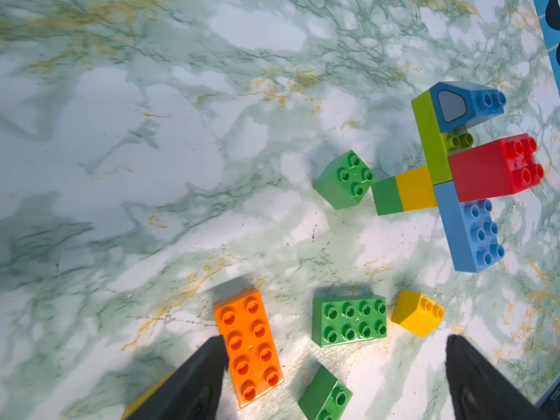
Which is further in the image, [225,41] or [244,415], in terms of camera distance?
[225,41]

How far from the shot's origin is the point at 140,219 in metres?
0.205

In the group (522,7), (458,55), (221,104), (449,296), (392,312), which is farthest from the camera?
(522,7)

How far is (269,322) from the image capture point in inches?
8.71

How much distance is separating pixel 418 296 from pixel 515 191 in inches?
5.19

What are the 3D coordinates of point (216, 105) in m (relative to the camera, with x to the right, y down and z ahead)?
(-0.048, -0.079, 0.226)

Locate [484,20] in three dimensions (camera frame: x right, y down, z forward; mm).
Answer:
(311, -272, 350)

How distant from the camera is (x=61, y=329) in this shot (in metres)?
0.189

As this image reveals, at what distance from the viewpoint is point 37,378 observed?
18.5 cm

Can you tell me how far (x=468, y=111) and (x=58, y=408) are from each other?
294 millimetres

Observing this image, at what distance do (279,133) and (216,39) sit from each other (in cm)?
8.7

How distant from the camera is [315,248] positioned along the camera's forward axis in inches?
9.37

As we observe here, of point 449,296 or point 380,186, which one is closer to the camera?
point 380,186

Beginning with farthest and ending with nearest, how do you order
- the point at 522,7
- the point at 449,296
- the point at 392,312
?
1. the point at 522,7
2. the point at 449,296
3. the point at 392,312

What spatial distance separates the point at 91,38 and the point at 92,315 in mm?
172

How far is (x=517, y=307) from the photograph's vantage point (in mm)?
307

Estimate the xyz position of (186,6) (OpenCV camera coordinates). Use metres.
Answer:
(-0.072, -0.153, 0.227)

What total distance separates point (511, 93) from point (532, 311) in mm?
305

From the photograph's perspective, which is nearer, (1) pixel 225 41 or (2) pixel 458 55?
(1) pixel 225 41

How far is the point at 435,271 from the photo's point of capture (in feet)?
0.897

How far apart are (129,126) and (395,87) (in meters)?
0.257

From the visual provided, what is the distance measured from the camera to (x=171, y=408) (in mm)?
72

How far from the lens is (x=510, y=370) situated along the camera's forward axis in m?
0.291
